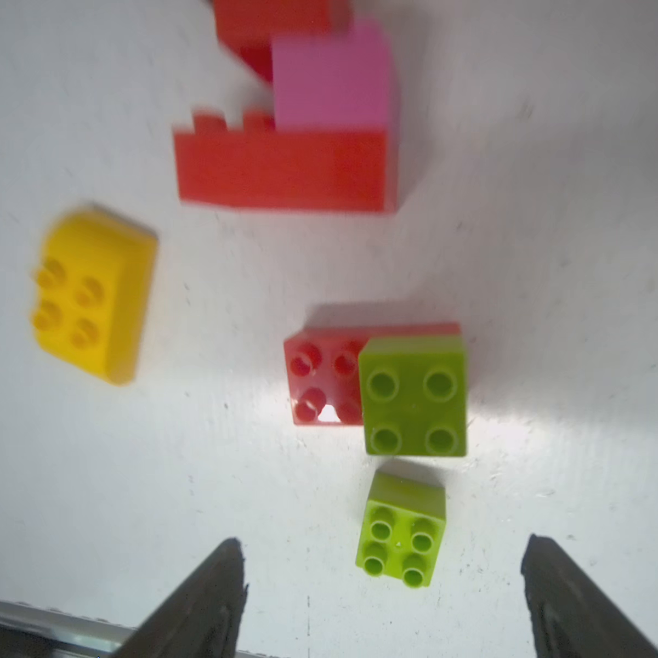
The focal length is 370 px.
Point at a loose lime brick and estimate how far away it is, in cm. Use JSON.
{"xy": [402, 532], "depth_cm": 14.4}
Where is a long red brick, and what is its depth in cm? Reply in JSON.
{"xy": [326, 375], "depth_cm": 13.0}
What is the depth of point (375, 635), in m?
0.18
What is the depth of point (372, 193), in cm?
10.3
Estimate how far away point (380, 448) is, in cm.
11.2
